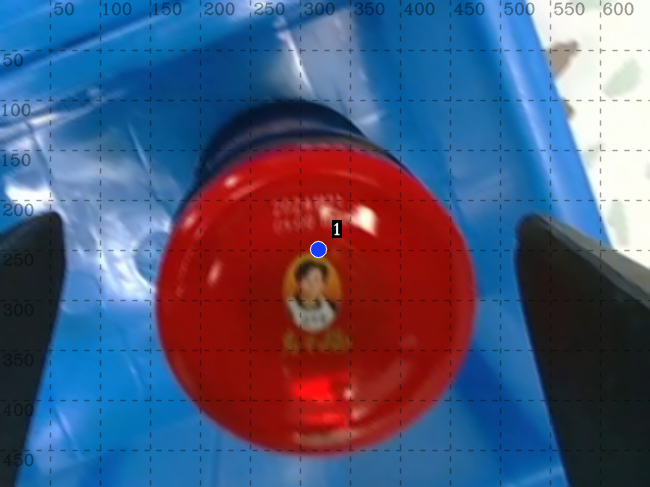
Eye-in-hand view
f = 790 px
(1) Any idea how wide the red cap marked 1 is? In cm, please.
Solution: ~6.6 centimetres
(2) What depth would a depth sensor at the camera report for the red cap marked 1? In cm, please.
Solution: ~15.6 centimetres
